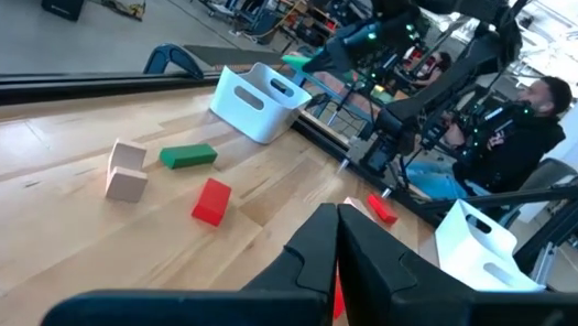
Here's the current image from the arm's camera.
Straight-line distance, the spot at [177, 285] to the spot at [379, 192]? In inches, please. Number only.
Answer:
20.5
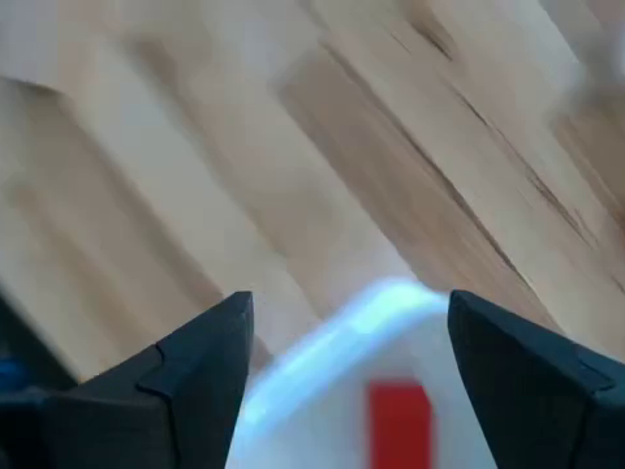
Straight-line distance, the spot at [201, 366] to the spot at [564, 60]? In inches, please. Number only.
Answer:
9.2
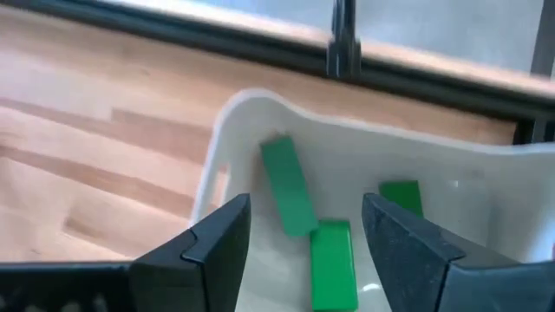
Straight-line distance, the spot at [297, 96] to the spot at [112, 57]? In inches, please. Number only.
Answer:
7.1
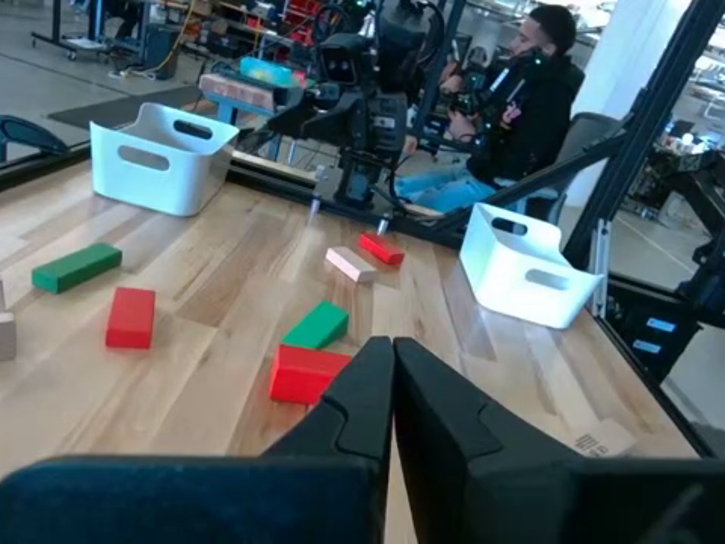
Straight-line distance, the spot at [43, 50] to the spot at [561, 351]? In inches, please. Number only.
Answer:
246.4
